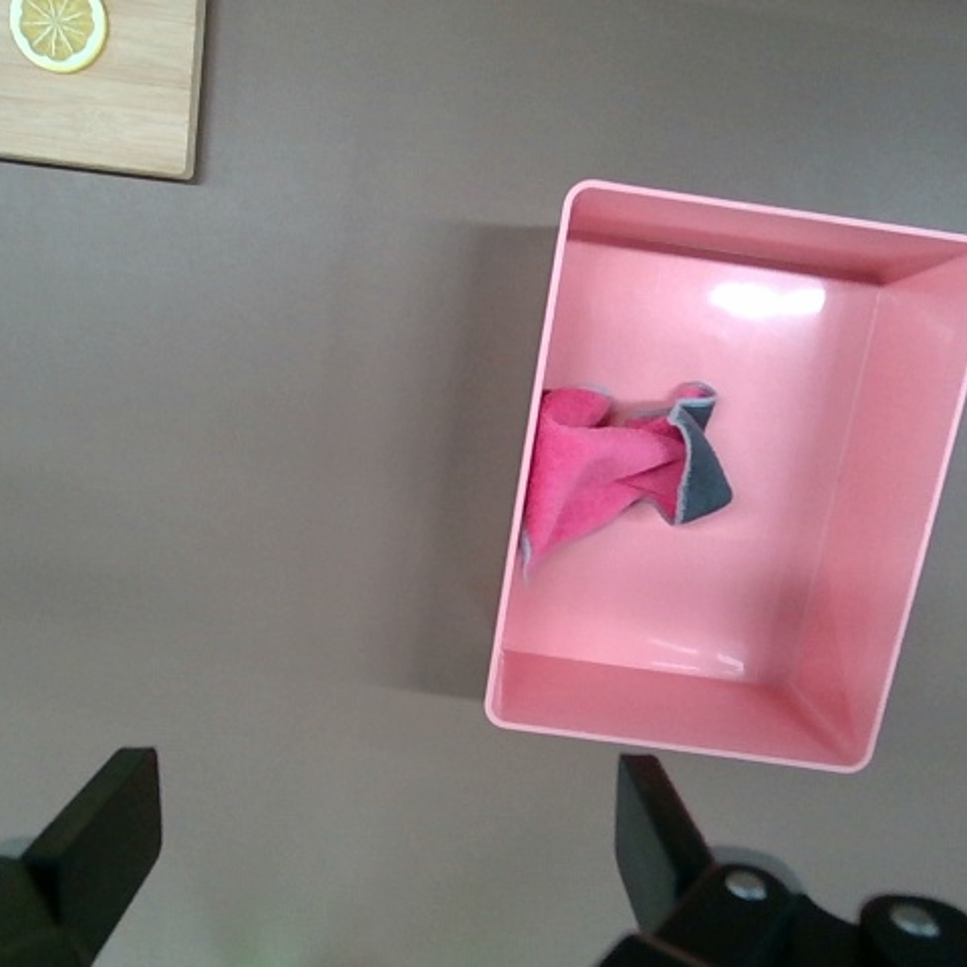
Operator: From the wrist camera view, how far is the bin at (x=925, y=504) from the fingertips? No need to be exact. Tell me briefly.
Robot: The distance from the fingertips to the bin at (x=925, y=504) is 41 centimeters.
